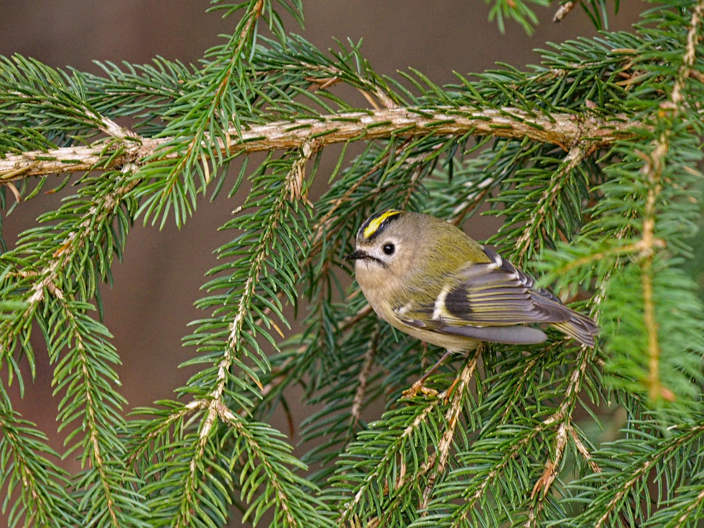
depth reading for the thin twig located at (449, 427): 25.1 cm
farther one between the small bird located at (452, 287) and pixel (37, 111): the small bird located at (452, 287)
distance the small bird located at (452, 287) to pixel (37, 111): 14.2 cm
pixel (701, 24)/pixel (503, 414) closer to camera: pixel (701, 24)
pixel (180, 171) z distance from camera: 23.1 cm
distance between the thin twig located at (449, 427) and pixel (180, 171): 9.7 cm
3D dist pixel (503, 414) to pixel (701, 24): 10.8 cm
